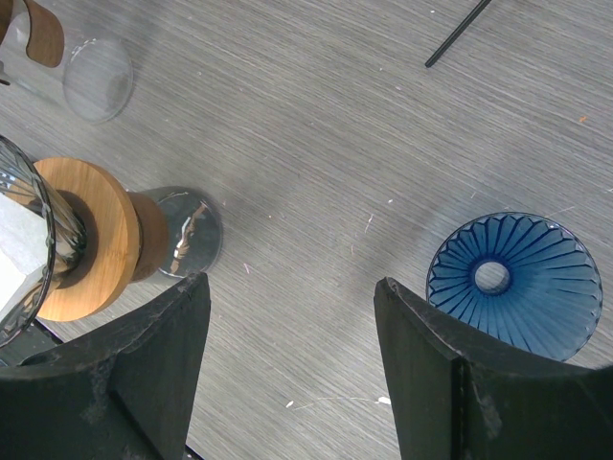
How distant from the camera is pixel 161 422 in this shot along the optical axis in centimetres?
9.7

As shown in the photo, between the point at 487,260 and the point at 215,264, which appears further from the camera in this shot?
the point at 215,264

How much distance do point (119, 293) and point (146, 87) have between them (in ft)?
0.761

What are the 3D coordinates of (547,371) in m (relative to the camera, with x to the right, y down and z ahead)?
(0.038, 0.022, 0.066)

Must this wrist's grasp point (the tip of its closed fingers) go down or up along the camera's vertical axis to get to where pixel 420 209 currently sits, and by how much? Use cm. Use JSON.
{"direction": "up", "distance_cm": 3.6}

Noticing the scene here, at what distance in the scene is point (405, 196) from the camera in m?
0.336

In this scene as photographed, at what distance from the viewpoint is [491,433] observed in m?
0.061

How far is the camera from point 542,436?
0.176ft

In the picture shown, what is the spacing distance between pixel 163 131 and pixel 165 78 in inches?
2.00

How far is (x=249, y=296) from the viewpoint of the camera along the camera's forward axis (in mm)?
369

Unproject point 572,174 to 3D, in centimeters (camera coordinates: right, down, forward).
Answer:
(19.6, -4.1, 30.6)

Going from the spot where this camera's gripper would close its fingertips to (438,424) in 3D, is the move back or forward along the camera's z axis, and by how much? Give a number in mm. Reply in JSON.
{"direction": "back", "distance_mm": 66}

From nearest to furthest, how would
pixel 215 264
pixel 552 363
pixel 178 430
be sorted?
1. pixel 552 363
2. pixel 178 430
3. pixel 215 264

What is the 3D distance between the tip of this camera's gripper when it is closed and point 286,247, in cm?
21.2

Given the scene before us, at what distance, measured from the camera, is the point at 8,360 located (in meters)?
0.435

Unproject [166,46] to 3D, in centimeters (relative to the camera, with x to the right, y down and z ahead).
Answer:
(-13.3, -17.3, 38.9)

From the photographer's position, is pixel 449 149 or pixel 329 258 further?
pixel 329 258

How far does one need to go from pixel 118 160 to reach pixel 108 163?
0.46 inches

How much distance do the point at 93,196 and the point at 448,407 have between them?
0.230m

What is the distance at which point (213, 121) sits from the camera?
378 millimetres

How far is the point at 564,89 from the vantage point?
1.008ft

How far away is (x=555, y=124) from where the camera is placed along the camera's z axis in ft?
1.013

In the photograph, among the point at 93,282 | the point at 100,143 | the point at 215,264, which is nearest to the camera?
the point at 93,282

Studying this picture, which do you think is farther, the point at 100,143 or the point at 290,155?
the point at 100,143

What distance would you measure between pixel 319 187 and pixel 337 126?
0.175 feet

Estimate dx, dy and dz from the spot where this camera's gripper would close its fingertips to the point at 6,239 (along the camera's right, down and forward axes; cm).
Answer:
(-11.2, -1.6, 0.9)

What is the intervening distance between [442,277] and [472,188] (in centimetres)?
9.2
